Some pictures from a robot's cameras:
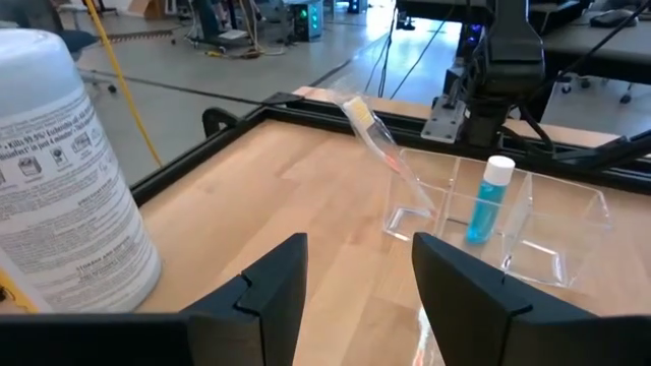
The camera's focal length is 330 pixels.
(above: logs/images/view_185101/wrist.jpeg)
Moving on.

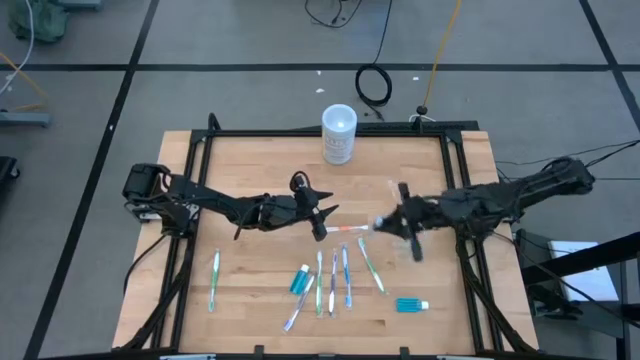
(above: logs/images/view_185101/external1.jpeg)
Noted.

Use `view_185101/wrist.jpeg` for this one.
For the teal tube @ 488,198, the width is 2.2 centimetres.
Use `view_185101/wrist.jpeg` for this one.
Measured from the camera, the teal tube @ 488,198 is 31.1 centimetres away.
